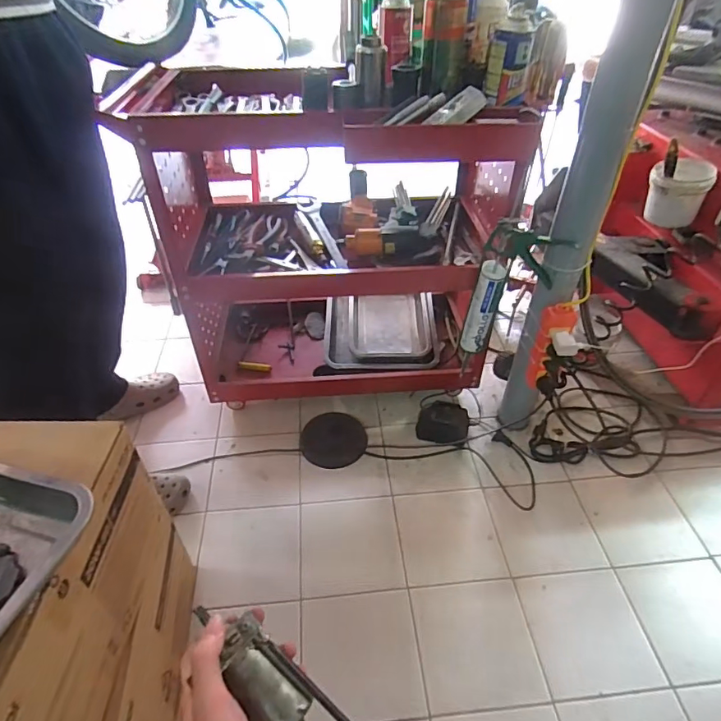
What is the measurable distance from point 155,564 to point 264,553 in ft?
0.91

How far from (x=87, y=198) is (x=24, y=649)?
0.62 meters

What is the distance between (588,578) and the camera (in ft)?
2.95

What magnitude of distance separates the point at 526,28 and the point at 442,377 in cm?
72.7

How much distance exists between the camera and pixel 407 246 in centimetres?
105.7

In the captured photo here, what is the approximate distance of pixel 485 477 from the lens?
105.7 cm

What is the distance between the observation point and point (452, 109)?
737 millimetres

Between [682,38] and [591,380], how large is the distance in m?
0.82

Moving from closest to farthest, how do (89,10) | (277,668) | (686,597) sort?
(277,668)
(686,597)
(89,10)

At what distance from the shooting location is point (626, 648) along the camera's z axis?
2.682ft

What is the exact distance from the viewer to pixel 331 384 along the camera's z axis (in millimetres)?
1220

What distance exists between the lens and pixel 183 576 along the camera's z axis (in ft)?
2.76

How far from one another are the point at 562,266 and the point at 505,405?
38.2 centimetres

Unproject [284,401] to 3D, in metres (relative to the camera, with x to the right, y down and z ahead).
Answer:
(-0.191, 0.102, 1.219)

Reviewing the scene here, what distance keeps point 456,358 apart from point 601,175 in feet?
1.90

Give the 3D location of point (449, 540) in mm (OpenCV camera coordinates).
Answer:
(176, 357, 959)

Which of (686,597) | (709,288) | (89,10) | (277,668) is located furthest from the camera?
(89,10)

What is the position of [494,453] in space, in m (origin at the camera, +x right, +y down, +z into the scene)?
(0.306, 0.212, 1.105)

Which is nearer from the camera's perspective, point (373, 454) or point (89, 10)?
point (373, 454)

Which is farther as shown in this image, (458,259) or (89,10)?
(89,10)

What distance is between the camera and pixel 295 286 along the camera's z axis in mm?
1320

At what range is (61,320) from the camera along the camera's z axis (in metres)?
0.80

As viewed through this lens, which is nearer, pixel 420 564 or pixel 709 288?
pixel 420 564
